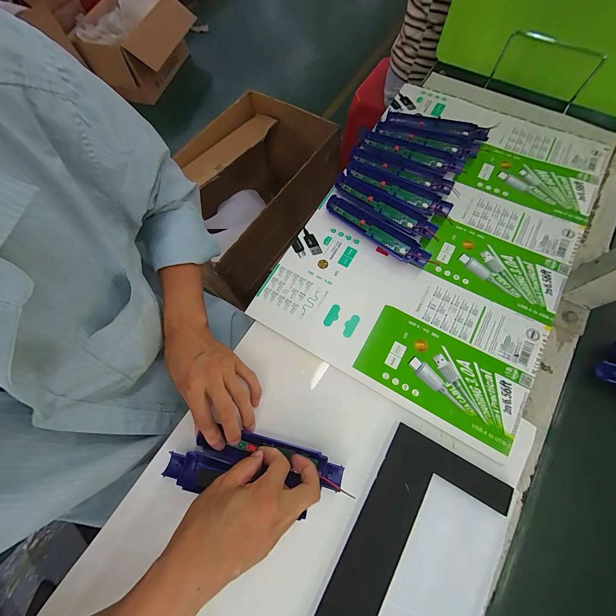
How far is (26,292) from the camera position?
0.499 ft

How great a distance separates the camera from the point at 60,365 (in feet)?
0.738

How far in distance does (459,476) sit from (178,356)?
1.164 feet

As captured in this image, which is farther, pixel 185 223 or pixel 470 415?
pixel 185 223

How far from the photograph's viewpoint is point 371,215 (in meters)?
0.414

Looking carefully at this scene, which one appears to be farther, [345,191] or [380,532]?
[345,191]

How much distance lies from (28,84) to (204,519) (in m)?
0.343

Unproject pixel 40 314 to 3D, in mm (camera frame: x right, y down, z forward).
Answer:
(-199, 4, 199)

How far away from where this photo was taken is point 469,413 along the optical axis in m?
0.332

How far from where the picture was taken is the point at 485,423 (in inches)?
12.89

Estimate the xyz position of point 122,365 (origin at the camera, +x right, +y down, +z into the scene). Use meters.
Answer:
(-0.201, 0.061, 0.289)

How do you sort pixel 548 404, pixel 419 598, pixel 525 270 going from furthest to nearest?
pixel 525 270, pixel 548 404, pixel 419 598

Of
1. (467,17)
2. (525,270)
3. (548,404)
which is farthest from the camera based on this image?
(467,17)

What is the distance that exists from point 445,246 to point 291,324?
0.858 feet

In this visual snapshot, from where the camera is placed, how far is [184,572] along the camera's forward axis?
0.654 feet

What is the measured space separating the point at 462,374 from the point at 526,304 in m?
0.140

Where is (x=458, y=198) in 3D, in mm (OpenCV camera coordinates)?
(237, -173, 422)

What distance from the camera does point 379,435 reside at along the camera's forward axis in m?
0.331

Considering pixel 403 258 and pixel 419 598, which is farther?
pixel 403 258

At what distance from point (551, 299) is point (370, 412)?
0.974 ft

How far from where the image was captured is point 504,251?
0.408m

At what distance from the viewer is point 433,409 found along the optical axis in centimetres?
33.5

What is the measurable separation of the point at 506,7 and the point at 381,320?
1.955 feet
